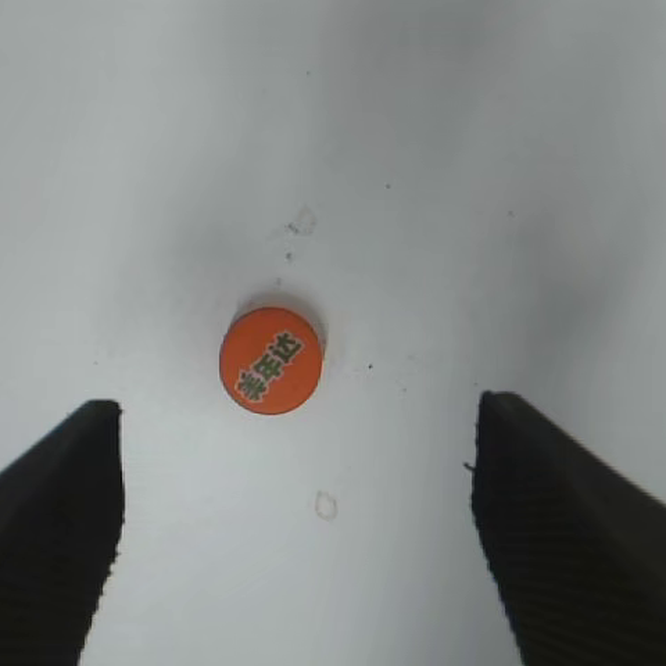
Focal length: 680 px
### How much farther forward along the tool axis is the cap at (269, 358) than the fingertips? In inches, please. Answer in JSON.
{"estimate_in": 2.3}

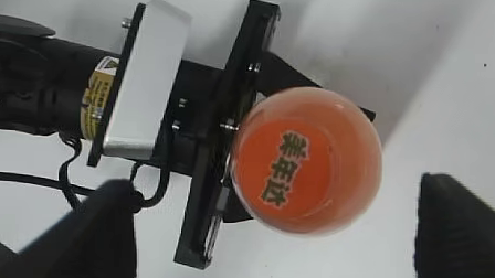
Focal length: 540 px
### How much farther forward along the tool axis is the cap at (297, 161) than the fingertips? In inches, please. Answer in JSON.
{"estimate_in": 1.3}

